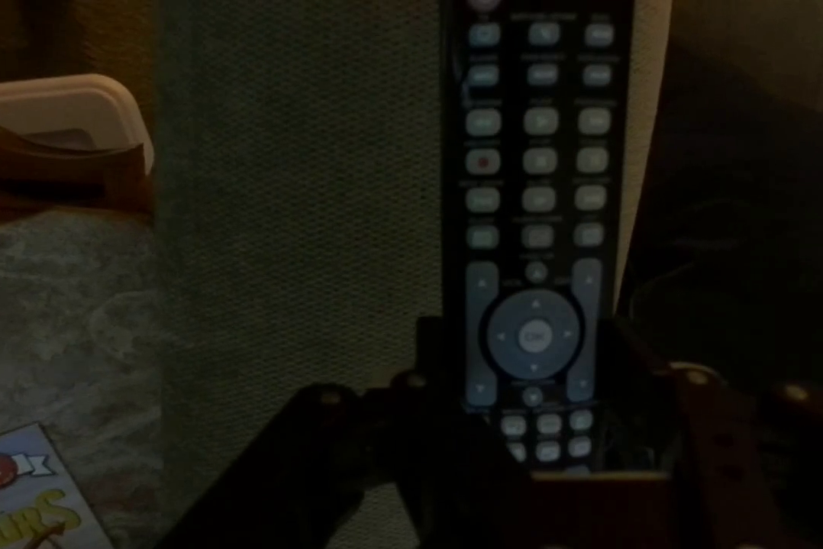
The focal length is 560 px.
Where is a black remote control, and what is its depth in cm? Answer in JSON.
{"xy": [534, 51], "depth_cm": 13.7}
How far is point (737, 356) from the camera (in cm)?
31.6
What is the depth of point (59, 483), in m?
0.360
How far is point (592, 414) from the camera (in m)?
0.157
